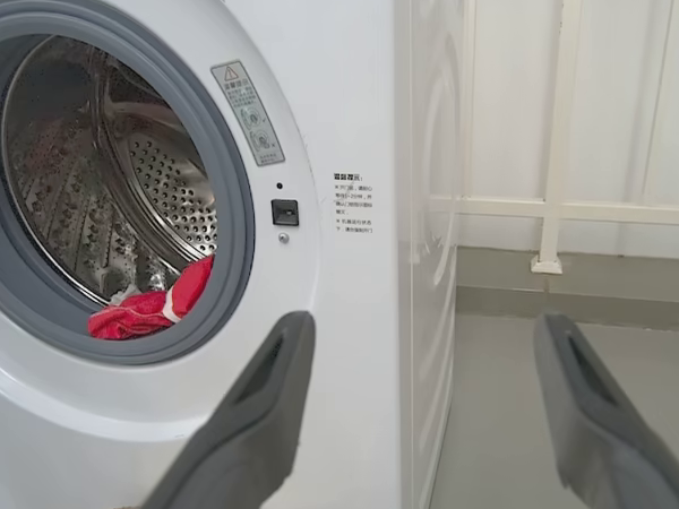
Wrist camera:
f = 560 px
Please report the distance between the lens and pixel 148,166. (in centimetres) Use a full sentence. Pixel 148,166 appears at a camera distance of 93.9 centimetres.
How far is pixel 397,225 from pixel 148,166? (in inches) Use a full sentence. The actual distance between pixel 397,225 and pixel 148,166 is close to 24.7 inches.
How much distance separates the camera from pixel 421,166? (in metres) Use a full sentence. The camera sees pixel 421,166 at a depth of 0.497 metres.
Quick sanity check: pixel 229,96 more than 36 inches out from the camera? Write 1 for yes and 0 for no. 0
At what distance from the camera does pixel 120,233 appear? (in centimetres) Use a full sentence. The distance from the camera to pixel 120,233 is 91.9 centimetres.
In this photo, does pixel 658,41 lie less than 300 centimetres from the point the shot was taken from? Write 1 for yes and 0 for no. 1
